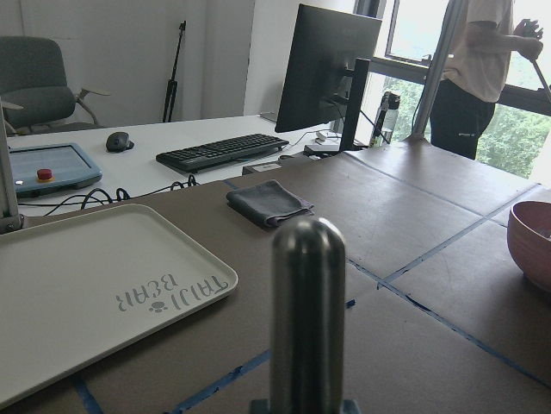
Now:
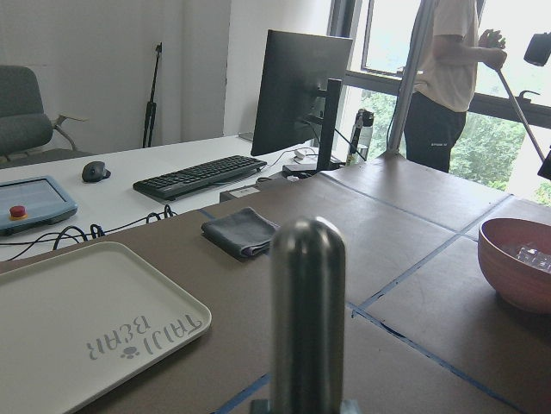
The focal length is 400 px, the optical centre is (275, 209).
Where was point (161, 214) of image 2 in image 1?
[185, 184]
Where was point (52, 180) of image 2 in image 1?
[77, 147]
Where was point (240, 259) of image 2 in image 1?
[265, 228]
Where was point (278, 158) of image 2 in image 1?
[300, 138]
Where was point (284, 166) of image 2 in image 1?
[306, 146]
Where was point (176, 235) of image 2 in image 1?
[201, 202]
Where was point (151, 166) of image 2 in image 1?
[173, 140]
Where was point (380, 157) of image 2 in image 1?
[405, 141]
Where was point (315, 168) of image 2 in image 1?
[338, 149]
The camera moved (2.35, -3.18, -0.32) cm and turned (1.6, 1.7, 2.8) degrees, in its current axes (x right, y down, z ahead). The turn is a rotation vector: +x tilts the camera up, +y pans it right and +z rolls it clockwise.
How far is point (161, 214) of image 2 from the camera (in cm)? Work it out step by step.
In image 1: (185, 184)
Lens distortion: small
With the camera's turn undone = (185, 184) rotated by (-1.6, -1.7, -2.8) degrees = (172, 200)
Disparity in y = 200 - 214 = -14 px
Pixels from centre = 200 - 209 = -9 px
Depth = (focal length · move down - pixels from centre · move ahead) / disparity = (400 · (-3.18) - (-9) · (-0.32)) / (-14) = (-1272 - 2.88) / (-14) = -1274.88 / (-14) = 91.1 cm
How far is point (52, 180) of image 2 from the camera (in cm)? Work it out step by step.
In image 1: (77, 147)
Lens distortion: small
With the camera's turn undone = (77, 147) rotated by (-1.6, -1.7, -2.8) degrees = (60, 168)
Disparity in y = 168 - 180 = -12 px
Pixels from centre = 168 - 209 = -41 px
Depth = (focal length · move down - pixels from centre · move ahead) / disparity = (400 · (-3.18) - (-41) · (-0.32)) / (-12) = (-1272 - 13.12) / (-12) = -1285.12 / (-12) = 107.1 cm
